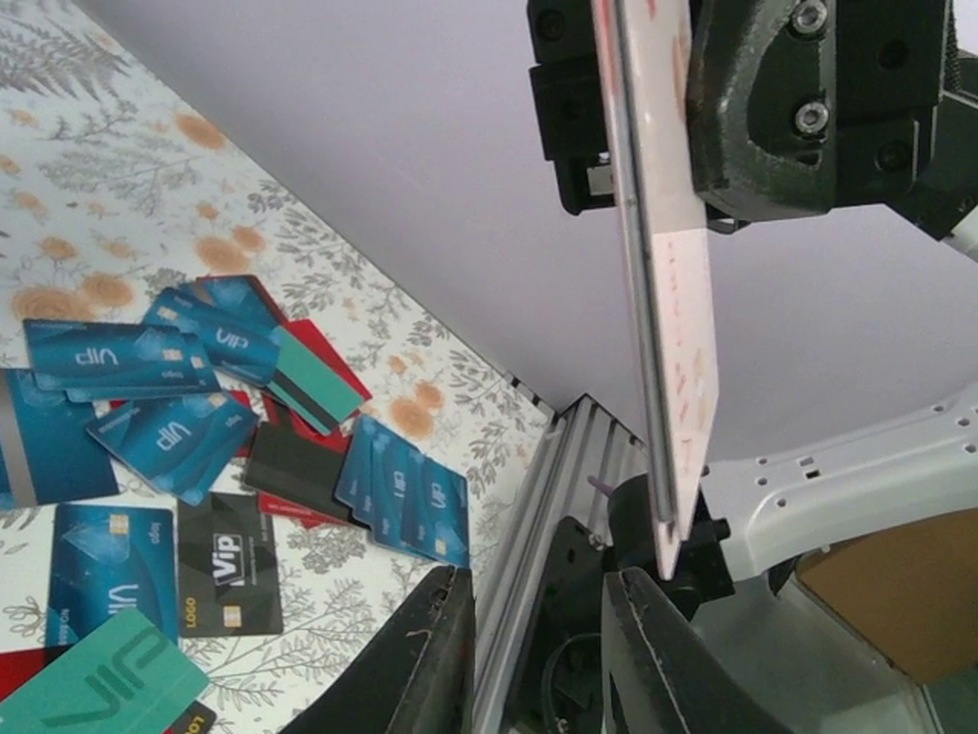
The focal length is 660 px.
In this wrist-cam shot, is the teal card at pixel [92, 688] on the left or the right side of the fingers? Left, no doubt.
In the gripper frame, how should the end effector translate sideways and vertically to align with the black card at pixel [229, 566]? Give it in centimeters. To line the gripper up with the black card at pixel [229, 566] in its own frame, it should move 16.6 centimeters left and 17.8 centimeters down.
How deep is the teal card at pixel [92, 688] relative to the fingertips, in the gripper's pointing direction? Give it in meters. It's 0.120 meters.
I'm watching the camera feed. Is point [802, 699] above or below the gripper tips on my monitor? Point [802, 699] appears below the gripper tips in the 2D image.
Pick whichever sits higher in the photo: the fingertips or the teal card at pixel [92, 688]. The fingertips are higher in the photo.
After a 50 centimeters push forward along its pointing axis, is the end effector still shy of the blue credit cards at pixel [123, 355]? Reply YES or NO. NO.
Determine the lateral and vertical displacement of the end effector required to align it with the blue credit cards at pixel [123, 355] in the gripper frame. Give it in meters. Move the gripper 0.251 meters left and 0.091 meters down.
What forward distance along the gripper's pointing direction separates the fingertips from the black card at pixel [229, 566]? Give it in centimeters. Around 20.3 centimeters to go.
